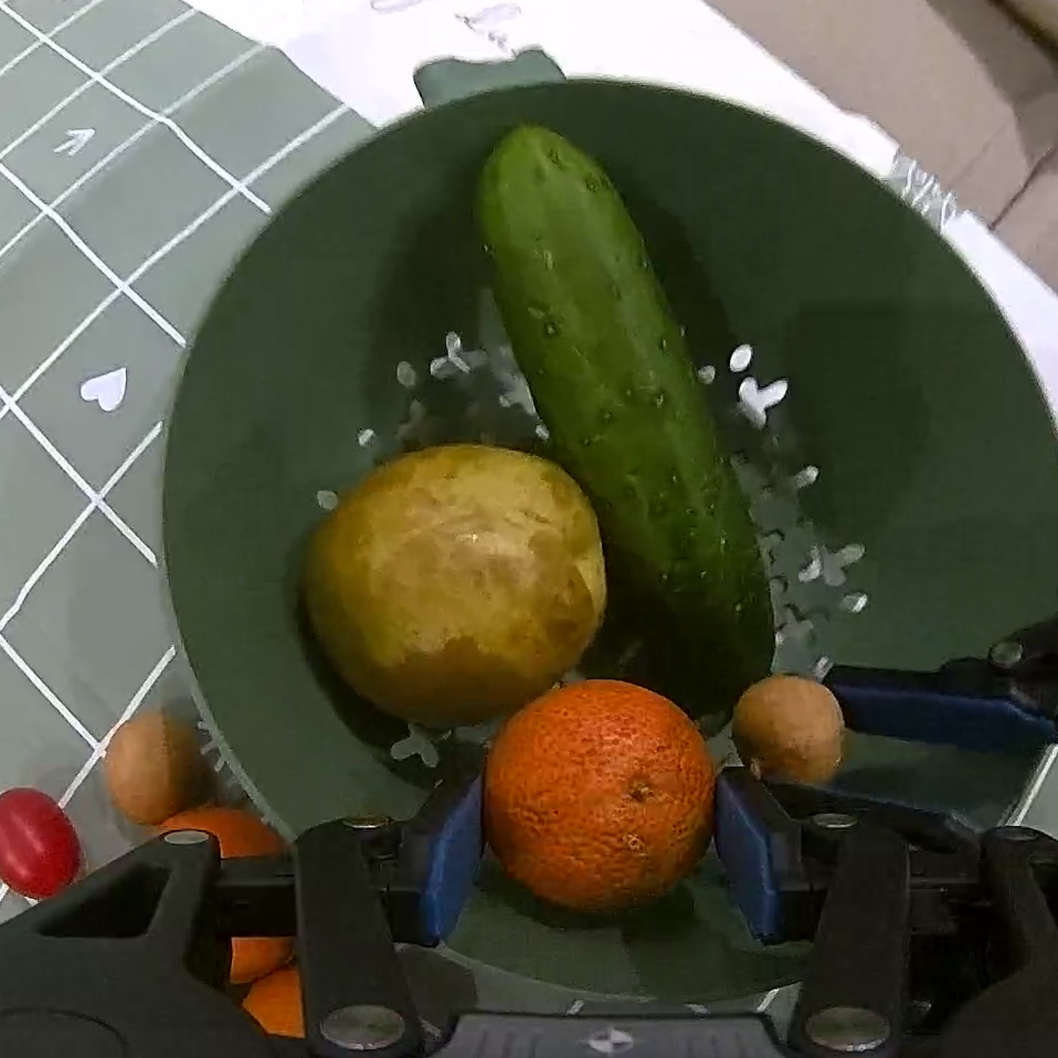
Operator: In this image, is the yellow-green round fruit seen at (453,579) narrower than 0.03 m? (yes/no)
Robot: no
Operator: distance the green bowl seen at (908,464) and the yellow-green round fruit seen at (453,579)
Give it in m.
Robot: 0.130 m
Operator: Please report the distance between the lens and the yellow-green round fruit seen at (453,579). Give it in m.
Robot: 0.155 m
